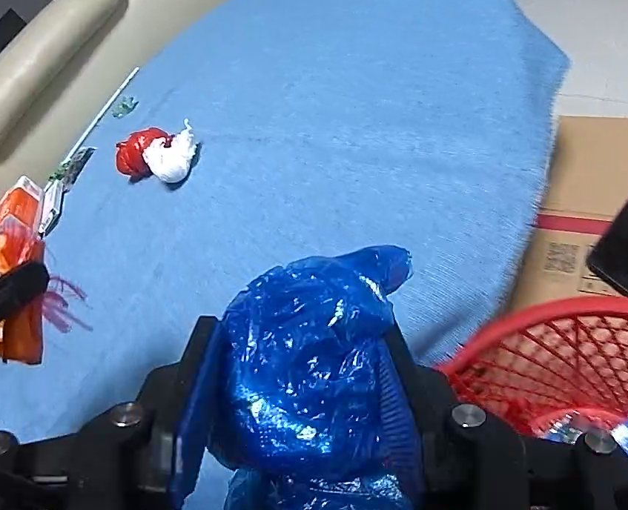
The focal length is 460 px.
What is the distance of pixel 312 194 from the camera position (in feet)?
1.149

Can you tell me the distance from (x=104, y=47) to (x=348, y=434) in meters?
1.013

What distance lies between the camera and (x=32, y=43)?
0.745 metres

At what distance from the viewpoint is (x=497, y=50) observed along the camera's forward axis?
1.063 ft

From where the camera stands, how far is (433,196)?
0.939 ft

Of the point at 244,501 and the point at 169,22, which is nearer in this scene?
the point at 244,501

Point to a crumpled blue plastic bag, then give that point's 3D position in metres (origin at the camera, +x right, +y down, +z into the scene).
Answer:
(310, 383), at (-0.001, 0.033, 0.112)

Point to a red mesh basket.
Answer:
(625, 376)

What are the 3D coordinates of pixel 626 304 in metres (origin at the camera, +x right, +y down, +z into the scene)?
(0.185, 0.034, 0.223)

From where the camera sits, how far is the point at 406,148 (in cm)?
32.1

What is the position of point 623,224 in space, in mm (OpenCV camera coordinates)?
(296, -20, 363)

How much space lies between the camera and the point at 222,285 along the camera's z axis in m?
0.350

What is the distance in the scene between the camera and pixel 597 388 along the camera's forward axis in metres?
0.291

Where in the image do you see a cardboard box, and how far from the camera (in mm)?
(595, 169), 411 mm

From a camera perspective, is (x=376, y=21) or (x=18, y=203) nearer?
(x=376, y=21)

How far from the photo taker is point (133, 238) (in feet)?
1.550

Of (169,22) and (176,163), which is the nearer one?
(176,163)

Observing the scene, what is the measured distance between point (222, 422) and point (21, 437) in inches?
17.08

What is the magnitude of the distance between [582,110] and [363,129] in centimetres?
96.1

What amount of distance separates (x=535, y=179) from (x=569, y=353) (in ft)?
0.394
